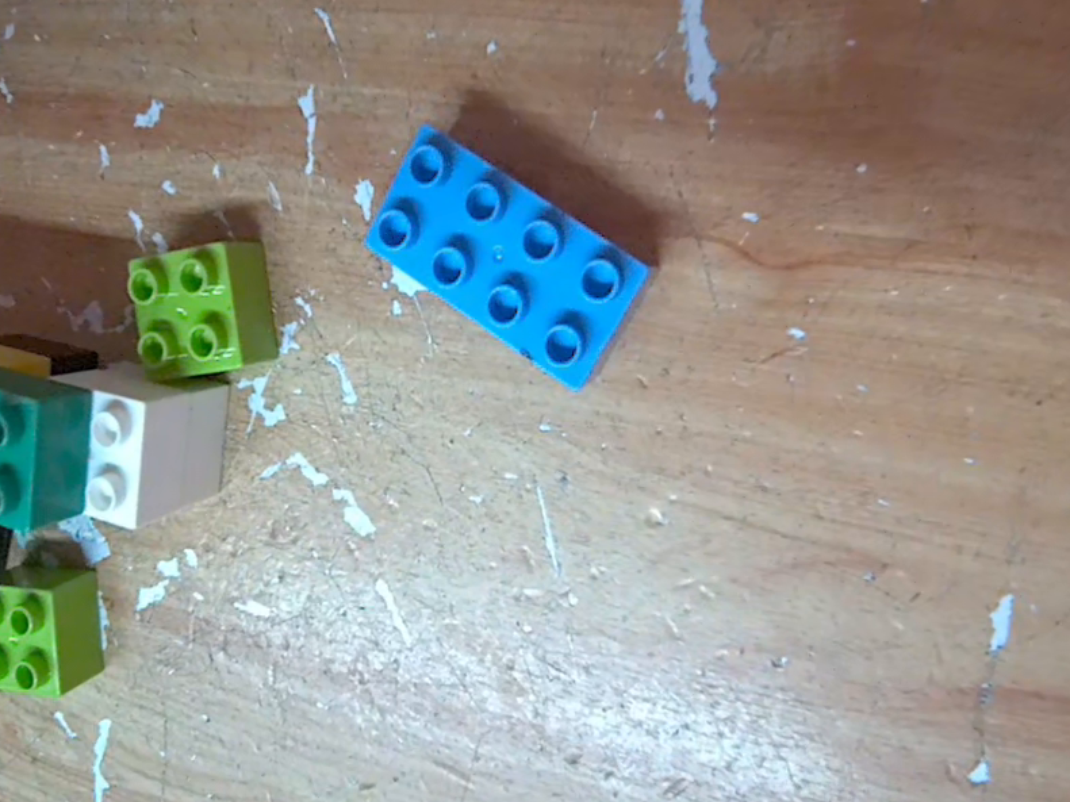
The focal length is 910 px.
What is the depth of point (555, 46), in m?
0.223
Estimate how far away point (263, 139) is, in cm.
25.4
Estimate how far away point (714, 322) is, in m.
0.217
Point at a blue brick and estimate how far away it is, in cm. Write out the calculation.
Position in the image: (470, 230)
Endpoints: (391, 184), (616, 332)
Size in pixels = sqrt((616 - 391)^2 + (332 - 184)^2) = 269 px
Actual size: about 6.3 cm
Depth = focal length * actual size / size in pixels = 910 * 6.3 / 269 = 21.3 cm
